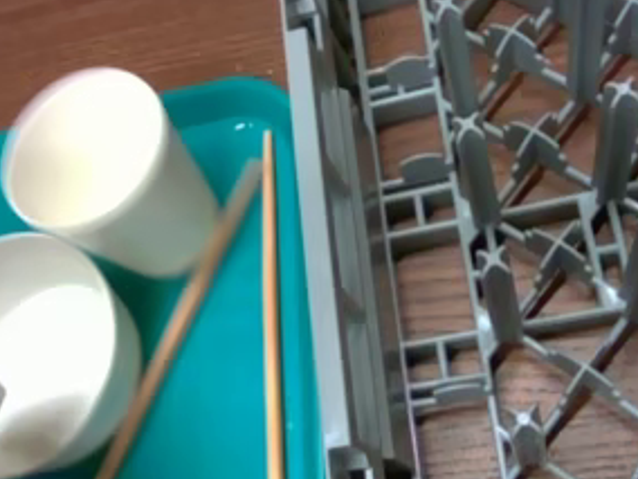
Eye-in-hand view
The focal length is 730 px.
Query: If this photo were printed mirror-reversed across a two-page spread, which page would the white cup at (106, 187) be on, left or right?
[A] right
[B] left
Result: [A]
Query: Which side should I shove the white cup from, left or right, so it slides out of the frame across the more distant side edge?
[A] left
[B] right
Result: [A]
